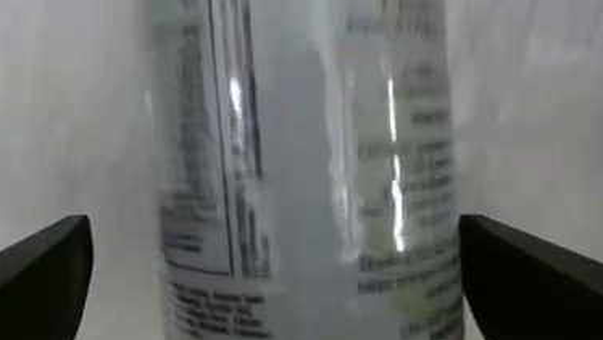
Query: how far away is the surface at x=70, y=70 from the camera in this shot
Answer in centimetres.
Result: 13.7 centimeters.
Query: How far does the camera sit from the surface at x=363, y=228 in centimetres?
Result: 7.7 centimeters.
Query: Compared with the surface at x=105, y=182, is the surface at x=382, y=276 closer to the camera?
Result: Yes.
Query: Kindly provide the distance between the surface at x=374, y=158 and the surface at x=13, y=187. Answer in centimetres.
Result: 11.0 centimeters.
